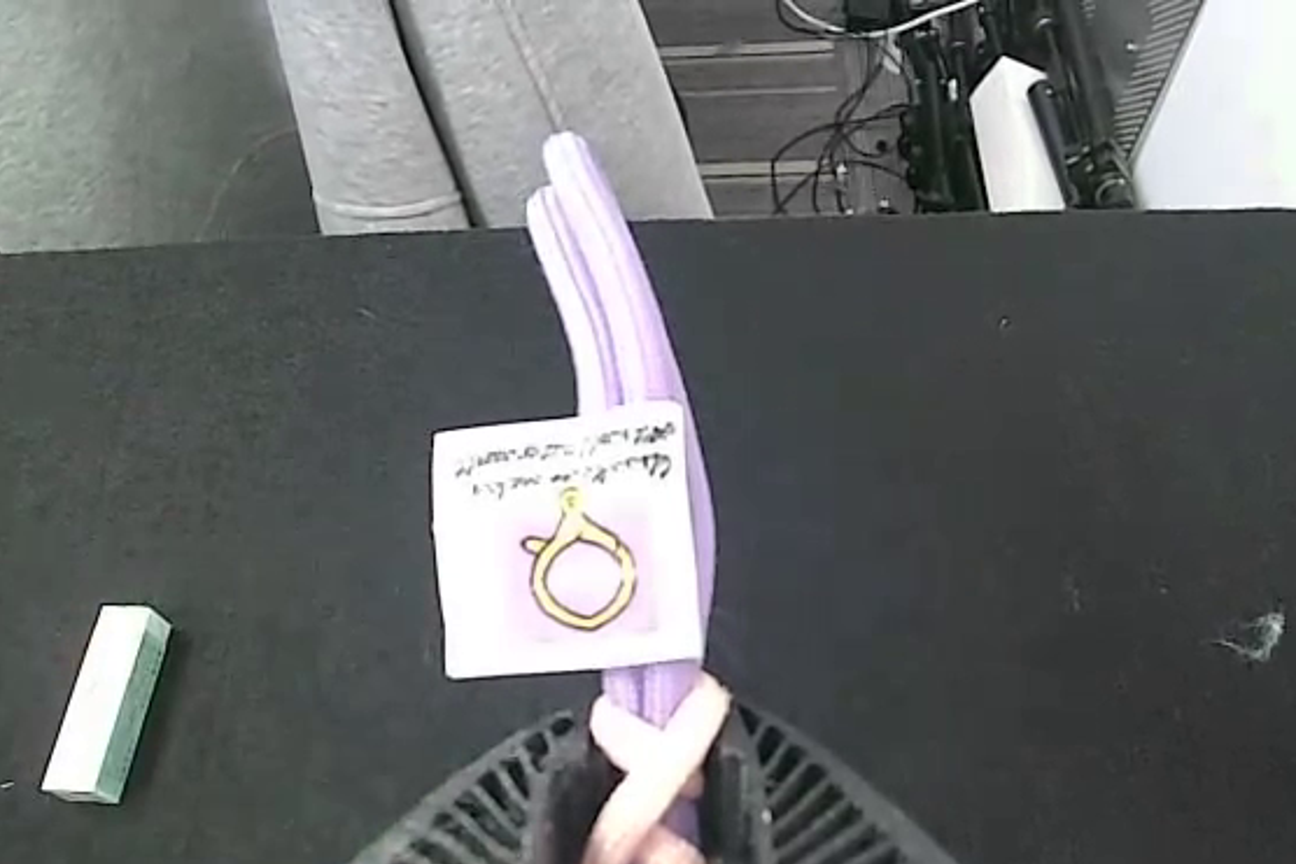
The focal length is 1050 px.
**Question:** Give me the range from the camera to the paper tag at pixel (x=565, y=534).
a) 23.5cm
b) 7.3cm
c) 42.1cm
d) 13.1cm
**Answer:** d

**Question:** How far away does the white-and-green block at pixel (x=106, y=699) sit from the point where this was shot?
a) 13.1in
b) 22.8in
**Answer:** a

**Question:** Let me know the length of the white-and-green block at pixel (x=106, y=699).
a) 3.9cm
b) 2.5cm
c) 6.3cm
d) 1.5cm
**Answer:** c

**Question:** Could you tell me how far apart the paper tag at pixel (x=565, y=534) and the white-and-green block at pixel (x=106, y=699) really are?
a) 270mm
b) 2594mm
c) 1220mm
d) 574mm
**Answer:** a

